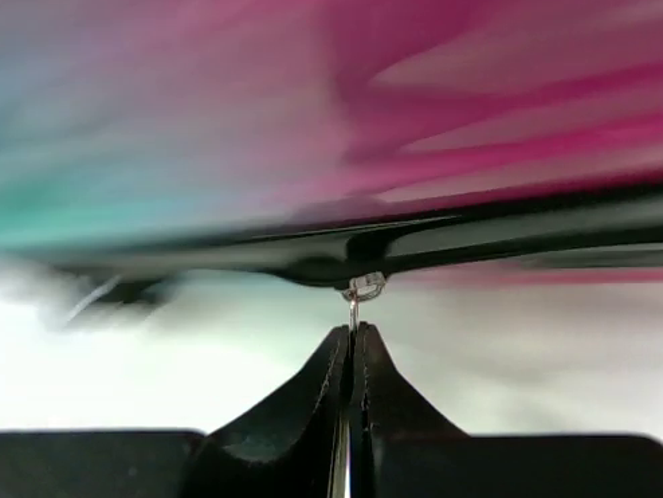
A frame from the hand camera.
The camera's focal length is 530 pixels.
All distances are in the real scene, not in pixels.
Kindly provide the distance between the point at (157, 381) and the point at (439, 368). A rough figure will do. 19 centimetres.
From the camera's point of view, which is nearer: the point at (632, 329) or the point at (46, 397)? The point at (632, 329).
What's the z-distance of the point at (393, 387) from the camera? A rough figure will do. 10 centimetres.
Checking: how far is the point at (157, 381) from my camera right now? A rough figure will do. 35 centimetres.
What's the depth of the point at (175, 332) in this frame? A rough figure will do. 35 centimetres.
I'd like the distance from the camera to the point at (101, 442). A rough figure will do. 3 centimetres.
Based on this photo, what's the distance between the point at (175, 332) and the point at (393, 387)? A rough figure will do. 28 centimetres.
